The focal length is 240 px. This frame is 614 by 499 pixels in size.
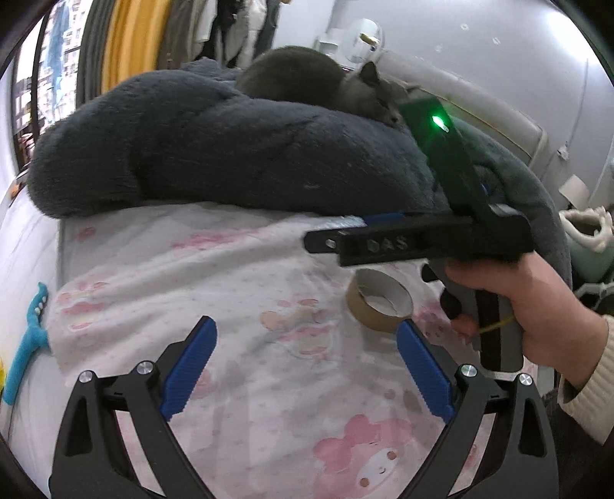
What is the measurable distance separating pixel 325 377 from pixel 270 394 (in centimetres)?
3.5

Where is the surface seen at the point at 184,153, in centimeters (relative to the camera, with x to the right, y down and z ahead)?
(-11.6, -9.6, 18.9)

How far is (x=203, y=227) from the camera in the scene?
0.21 metres

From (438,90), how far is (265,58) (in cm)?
164.6

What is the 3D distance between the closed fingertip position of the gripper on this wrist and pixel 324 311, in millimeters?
41

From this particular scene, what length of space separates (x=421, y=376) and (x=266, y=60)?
17.98 inches

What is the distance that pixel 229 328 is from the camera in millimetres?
134

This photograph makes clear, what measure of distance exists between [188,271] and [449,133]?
194 millimetres

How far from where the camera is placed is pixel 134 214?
18.6 centimetres

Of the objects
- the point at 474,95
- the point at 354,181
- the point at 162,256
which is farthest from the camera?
the point at 474,95

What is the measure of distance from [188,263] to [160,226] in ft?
0.20

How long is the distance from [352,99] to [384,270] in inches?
9.33

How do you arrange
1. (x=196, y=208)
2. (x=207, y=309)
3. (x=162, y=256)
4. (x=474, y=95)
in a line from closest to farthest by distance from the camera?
(x=207, y=309) < (x=162, y=256) < (x=196, y=208) < (x=474, y=95)

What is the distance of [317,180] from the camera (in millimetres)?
238

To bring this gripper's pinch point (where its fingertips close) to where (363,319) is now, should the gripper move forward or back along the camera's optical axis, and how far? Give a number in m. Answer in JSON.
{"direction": "forward", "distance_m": 0.036}

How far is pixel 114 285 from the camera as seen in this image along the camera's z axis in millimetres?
126

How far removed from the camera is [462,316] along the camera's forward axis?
144mm

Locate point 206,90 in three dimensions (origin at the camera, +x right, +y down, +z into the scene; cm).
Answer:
(-10.3, -17.2, 18.6)

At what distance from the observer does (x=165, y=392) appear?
0.06 meters

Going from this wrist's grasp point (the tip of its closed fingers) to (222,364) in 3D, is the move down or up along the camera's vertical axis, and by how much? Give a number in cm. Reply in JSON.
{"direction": "down", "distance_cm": 2.7}

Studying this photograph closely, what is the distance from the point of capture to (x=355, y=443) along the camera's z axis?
0.10 metres

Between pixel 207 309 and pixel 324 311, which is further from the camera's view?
pixel 324 311

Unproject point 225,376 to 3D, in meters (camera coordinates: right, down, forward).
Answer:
(-0.044, 0.068, 0.113)

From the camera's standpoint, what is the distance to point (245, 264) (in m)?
0.18

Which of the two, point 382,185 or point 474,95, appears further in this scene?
point 474,95

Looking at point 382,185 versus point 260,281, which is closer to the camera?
point 260,281

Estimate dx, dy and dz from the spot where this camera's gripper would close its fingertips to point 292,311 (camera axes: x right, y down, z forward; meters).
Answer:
(-0.009, 0.004, 0.028)
